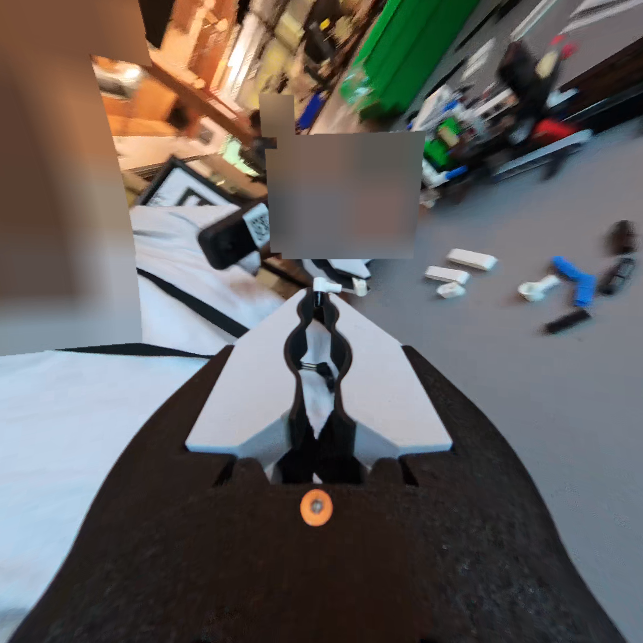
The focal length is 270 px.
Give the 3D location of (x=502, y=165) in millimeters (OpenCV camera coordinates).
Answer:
(136, -117, 204)

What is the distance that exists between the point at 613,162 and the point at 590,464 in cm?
15.7

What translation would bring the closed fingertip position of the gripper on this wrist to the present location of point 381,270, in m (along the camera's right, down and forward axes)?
(0.068, -0.041, 0.149)

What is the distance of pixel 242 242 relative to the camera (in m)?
0.276

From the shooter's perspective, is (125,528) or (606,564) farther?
(606,564)

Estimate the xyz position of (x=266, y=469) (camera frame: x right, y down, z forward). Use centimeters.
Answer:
(-1.5, 3.9, 7.1)

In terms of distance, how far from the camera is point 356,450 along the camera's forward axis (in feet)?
0.233

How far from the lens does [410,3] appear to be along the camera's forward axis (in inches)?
15.48

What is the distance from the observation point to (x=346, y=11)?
3.668m

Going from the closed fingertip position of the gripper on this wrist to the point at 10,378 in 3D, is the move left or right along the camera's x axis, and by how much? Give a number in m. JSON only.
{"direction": "left", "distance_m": 0.230}

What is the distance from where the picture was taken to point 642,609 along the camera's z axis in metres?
0.082

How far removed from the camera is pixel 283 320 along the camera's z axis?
0.356 ft

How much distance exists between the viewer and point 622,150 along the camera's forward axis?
145mm

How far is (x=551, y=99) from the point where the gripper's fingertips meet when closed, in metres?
0.190

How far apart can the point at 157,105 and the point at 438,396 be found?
6440 mm

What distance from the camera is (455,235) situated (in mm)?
225

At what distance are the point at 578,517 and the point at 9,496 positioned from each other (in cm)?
29.9

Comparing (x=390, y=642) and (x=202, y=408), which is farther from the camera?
(x=202, y=408)

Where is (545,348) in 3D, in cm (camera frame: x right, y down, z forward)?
(11.1, 1.4, 13.4)

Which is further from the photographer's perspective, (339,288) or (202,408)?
(339,288)

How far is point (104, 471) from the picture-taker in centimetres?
18.3

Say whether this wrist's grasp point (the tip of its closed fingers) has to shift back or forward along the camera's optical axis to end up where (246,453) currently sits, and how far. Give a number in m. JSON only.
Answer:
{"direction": "back", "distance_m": 0.089}

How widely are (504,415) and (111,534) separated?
0.157 m

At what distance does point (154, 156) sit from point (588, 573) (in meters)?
5.633

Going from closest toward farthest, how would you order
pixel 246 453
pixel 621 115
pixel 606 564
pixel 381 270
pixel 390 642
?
pixel 390 642 → pixel 246 453 → pixel 606 564 → pixel 621 115 → pixel 381 270

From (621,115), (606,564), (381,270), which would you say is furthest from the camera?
(381,270)

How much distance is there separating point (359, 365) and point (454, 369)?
11.2 cm
